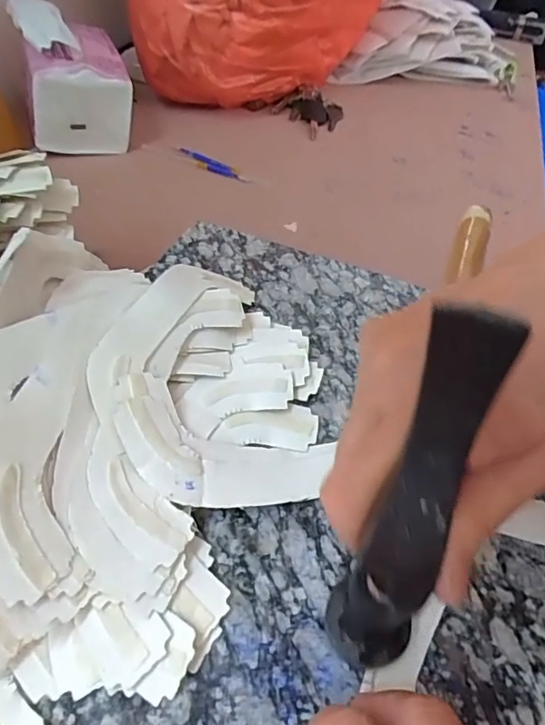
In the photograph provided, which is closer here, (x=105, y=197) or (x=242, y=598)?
(x=242, y=598)

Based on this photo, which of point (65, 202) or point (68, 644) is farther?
point (65, 202)

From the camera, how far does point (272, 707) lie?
20.7 cm

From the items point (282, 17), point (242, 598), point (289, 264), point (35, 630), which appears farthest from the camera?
point (282, 17)

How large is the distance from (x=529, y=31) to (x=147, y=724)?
3.607ft

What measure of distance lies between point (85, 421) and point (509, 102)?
0.75 meters

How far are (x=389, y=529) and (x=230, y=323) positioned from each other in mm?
187

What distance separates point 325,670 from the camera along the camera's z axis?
0.22m

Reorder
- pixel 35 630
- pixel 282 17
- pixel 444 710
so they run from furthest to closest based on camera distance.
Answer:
pixel 282 17 > pixel 35 630 > pixel 444 710

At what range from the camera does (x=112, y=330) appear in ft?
0.89

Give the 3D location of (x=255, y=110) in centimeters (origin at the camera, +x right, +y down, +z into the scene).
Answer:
(-2.1, -31.2, 64.8)

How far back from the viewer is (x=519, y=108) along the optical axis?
72.0 cm

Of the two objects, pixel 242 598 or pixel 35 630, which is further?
pixel 242 598

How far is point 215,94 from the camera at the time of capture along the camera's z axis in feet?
1.97

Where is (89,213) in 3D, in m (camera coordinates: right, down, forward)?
(-0.194, -0.158, 0.557)

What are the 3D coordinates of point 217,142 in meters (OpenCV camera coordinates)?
(-0.066, -0.269, 0.638)

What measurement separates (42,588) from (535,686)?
201 mm

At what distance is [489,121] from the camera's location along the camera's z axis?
674 millimetres

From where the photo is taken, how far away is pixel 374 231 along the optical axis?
55.5cm

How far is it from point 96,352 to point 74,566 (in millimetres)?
99

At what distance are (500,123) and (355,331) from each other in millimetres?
496

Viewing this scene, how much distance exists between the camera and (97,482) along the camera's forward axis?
0.756 feet

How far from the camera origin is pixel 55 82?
0.48 metres
